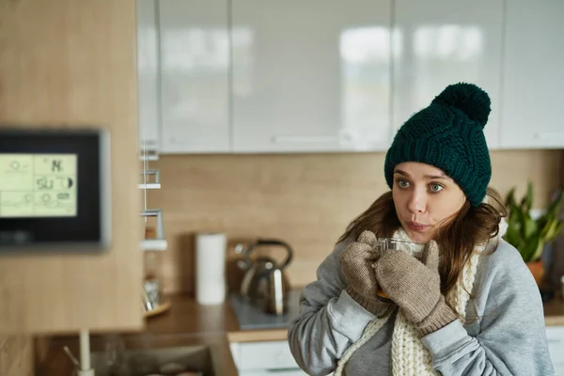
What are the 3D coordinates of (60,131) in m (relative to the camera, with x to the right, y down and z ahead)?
(-0.18, -0.05, 0.51)

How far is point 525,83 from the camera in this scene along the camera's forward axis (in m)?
2.34

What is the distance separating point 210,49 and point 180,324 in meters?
0.96

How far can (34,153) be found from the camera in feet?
1.68

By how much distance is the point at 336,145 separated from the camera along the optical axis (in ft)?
7.40

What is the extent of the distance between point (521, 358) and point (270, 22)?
1.47 m

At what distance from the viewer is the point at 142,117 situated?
2123 mm

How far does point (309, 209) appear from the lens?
2594 millimetres

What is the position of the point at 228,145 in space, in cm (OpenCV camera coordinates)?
(-19, -15, 220)

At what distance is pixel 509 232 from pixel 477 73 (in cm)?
62

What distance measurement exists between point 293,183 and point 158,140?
0.65 m

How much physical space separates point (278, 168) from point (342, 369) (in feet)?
4.44

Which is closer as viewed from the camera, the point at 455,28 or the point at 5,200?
the point at 5,200

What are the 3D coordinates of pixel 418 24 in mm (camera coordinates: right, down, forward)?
(495, -590, 2252)

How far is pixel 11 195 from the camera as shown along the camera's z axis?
52 centimetres

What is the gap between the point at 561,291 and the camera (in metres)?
2.49

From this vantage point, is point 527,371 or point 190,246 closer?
point 527,371

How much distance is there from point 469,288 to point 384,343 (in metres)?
0.21

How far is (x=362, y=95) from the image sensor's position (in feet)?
7.40

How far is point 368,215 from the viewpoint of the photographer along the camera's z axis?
1.41 m

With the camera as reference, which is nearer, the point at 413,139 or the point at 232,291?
the point at 413,139

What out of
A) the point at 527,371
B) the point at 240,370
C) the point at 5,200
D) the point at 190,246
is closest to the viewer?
the point at 5,200

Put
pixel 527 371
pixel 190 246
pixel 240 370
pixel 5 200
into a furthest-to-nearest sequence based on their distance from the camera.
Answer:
pixel 190 246
pixel 240 370
pixel 527 371
pixel 5 200
